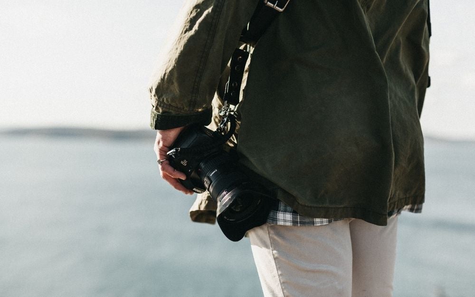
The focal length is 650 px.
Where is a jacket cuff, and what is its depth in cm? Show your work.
Location: (178, 119)
Endpoints: (150, 122), (211, 117)
Size in pixels = sqrt((211 - 150)**2 + (122 - 117)**2) = 61 px
Physical size ~ 10.2 cm
Distance from the camera = focal length * physical size / size in pixels = 650 * 10.2 / 61 = 108.7 cm
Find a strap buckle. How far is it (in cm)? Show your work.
Location: (226, 116)
Endpoints: (220, 132), (230, 104)
Size in pixels = sqrt((230 - 220)**2 + (132 - 104)**2) = 30 px
Physical size ~ 5.3 cm
Distance from the camera = focal length * physical size / size in pixels = 650 * 5.3 / 30 = 114.8 cm
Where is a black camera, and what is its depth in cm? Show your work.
Location: (220, 180)
Endpoints: (181, 132), (256, 226)
Size in pixels = sqrt((256 - 181)**2 + (226 - 132)**2) = 120 px
Physical size ~ 20.1 cm
Distance from the camera = focal length * physical size / size in pixels = 650 * 20.1 / 120 = 108.9 cm
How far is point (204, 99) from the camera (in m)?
1.067
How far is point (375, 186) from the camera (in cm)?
106.6
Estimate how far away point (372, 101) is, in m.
1.066
